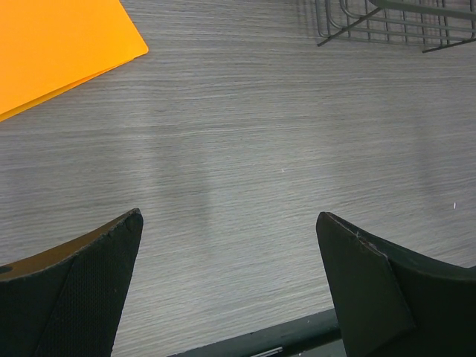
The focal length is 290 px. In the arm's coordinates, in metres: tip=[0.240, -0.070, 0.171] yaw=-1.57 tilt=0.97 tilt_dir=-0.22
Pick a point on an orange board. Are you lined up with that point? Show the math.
Orange board: pixel (58, 44)
Going straight down, the gripper lands at: (186, 206)
Error right in the image ≈ -0.119 m
Error up in the image ≈ 0.148 m
Image right, in the arm's axes = (cos(yaw), sin(yaw)) = (cos(-1.57), sin(-1.57)) = (0.001, -1.000)
Image up, in the arm's axes = (-sin(yaw), cos(yaw)) = (1.000, 0.001)
Move = error right × image right + error up × image up = -0.119 × (0.001, -1.000) + 0.148 × (1.000, 0.001) = (0.148, 0.119) m
Target = tip + move = (0.240, -0.070) + (0.148, 0.119) = (0.388, 0.049) m
Length of the move = √(0.148² + 0.119²) = 0.190 m
Lined up (within 0.02 m)? 0.190 ≥ 0.02, so no
